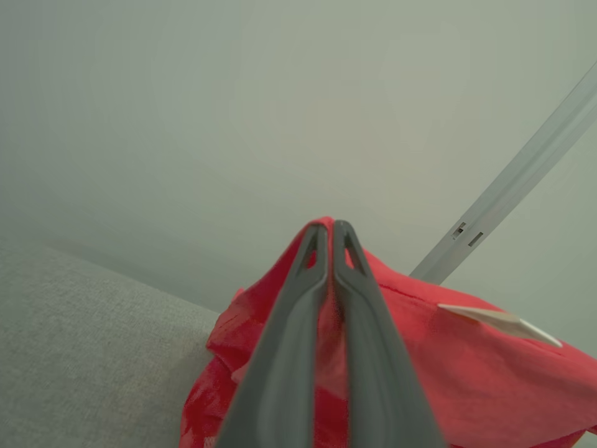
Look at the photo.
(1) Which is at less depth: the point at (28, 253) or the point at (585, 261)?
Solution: The point at (28, 253) is the nearer one.
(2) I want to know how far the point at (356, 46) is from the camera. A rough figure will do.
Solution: That's 41 centimeters.
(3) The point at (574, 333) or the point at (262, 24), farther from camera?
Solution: Looks like the point at (574, 333).
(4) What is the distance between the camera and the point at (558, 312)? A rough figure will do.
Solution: The point at (558, 312) sits about 63 centimeters away.
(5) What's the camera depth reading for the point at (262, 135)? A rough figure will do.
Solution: Around 46 centimeters.
